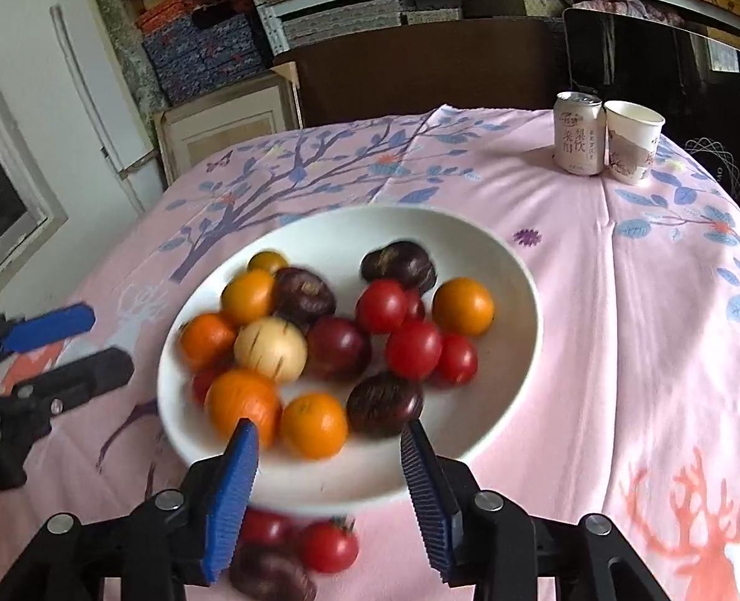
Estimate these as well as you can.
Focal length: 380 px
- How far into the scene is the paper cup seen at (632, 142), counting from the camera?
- 31.8cm
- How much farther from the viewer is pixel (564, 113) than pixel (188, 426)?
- 14.4cm
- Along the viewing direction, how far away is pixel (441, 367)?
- 20.5cm
